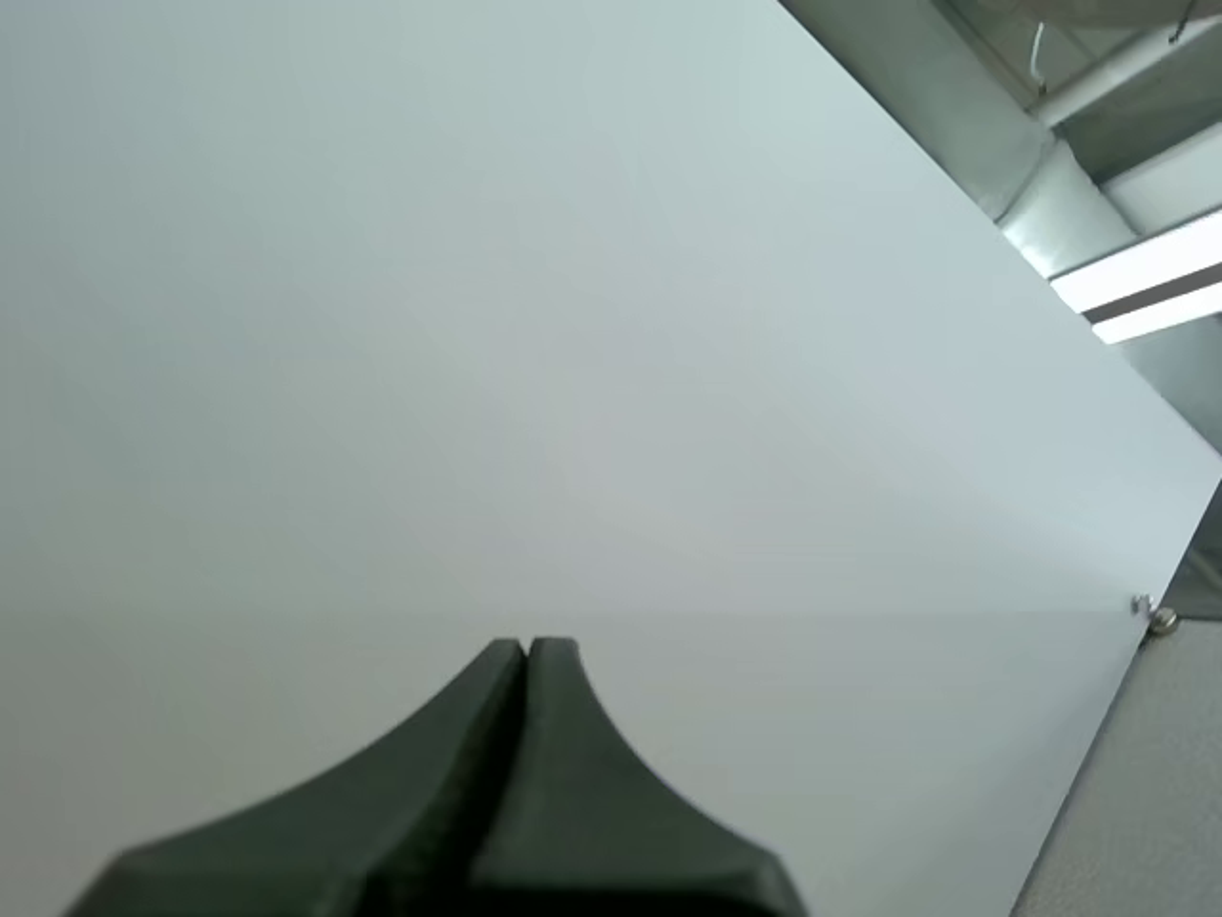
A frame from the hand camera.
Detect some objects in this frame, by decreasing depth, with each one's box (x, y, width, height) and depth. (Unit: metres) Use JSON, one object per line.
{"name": "white panel", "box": [1106, 124, 116, 109], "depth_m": 1.315}
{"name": "white ceiling duct", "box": [787, 0, 347, 277], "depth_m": 1.117}
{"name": "metal standoff knob", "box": [1132, 594, 48, 42], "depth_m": 0.576}
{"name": "white panel", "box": [0, 0, 1220, 917], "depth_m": 0.421}

